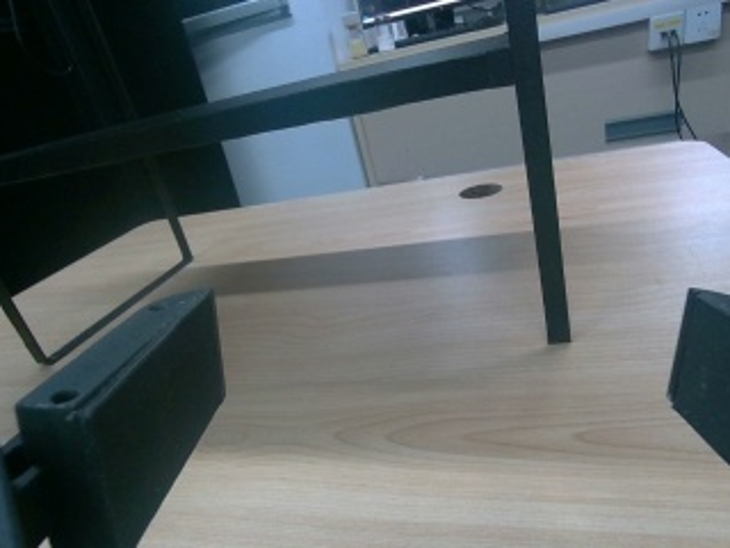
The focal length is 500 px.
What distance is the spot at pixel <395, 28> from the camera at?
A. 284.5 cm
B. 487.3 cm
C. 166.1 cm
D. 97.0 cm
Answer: C
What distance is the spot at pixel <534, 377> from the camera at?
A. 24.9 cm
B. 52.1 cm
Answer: A
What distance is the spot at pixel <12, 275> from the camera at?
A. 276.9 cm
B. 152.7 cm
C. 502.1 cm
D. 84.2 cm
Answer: B
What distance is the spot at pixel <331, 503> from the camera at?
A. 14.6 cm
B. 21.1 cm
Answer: B
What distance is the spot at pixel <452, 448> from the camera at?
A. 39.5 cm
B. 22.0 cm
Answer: B
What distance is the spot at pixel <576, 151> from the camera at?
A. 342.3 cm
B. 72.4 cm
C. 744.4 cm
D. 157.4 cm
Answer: D
